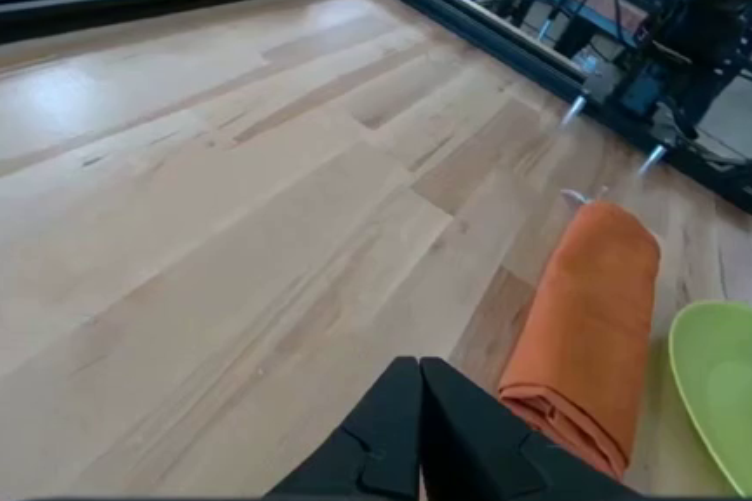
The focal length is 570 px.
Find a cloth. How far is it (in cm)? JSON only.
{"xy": [571, 380], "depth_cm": 28.1}
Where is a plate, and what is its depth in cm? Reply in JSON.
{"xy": [738, 350], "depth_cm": 41.5}
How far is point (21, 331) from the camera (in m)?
0.219
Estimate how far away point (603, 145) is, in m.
0.631
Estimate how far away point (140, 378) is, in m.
0.225
